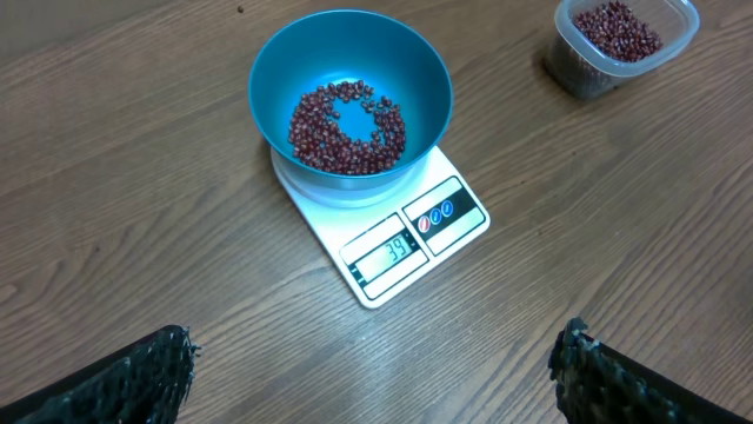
Next target the bowl near x=344, y=45: what gripper-frame move gets the fingertips there? (in meters) Reply in plain English. Answer: 0.033 meters to the left, 0.056 meters up and 0.323 meters forward from the fingertips.
For alignment with the display near x=393, y=251, would you move the gripper left or right? Reply in plain English. Answer: Should be right.
Tell me whether the jaws would still fall short of the display near x=393, y=251 once pushed 0.3 meters along their axis. Answer: No.
